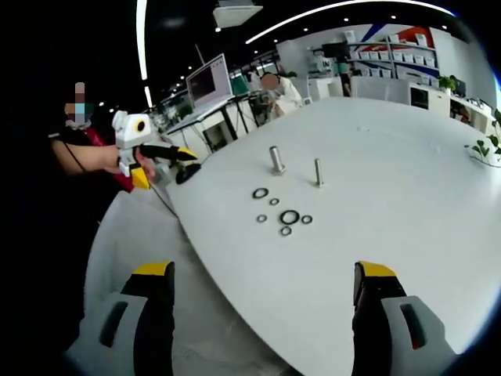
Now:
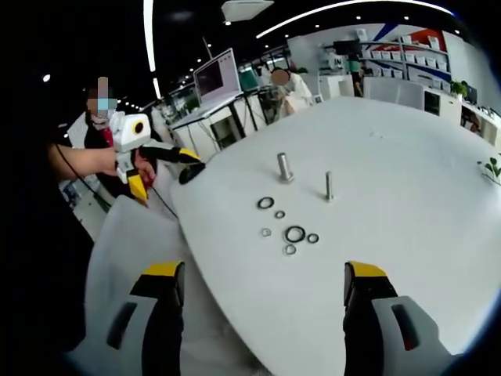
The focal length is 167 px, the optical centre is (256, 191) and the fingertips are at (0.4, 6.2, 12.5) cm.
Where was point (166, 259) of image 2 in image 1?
[163, 255]
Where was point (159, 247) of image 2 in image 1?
[159, 241]
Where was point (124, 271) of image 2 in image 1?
[123, 266]
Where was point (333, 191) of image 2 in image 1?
[323, 178]
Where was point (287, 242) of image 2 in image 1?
[283, 224]
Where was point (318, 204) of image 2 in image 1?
[310, 190]
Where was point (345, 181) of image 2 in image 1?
[335, 170]
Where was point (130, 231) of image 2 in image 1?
[130, 225]
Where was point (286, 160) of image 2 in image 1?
[277, 153]
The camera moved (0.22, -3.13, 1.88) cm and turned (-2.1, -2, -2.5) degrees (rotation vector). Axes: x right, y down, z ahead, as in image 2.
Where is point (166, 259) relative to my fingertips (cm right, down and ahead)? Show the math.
In image 1: (163, 255)
Lens distortion: too large to triangulate
Depth ≈ 26.5 cm
Right of the camera ≈ -17.2 cm
Down from the camera ≈ 13.0 cm
Offset = (right, down, depth) - fingertips = (-17.2, 13.0, 26.5) - (0.4, 6.2, 12.5) = (-17.6, 6.8, 14.0) cm
Would closing now pinch that exact spot? no
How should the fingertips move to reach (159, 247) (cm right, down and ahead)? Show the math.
In image 1: (159, 241)
Lens distortion: too large to triangulate
Depth ≈ 27.3 cm
Right of the camera ≈ -19.0 cm
Down from the camera ≈ 11.1 cm
Offset = (right, down, depth) - fingertips = (-19.0, 11.1, 27.3) - (0.4, 6.2, 12.5) = (-19.4, 4.9, 14.8) cm
Would closing now pinch that exact spot? no
